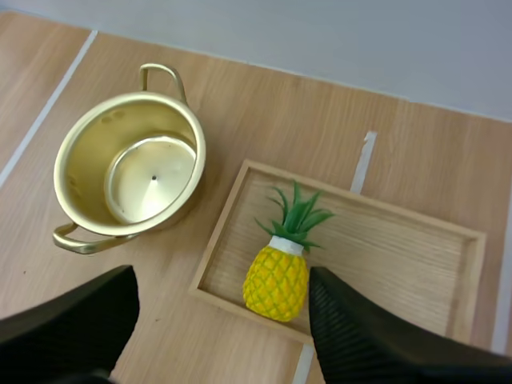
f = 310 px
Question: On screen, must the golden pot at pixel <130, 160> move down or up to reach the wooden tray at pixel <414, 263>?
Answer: Down.

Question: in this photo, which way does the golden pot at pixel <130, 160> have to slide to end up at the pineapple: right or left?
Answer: Right.

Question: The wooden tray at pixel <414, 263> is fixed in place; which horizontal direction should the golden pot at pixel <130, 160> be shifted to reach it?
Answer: Right.

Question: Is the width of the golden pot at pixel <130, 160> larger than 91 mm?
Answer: Yes.

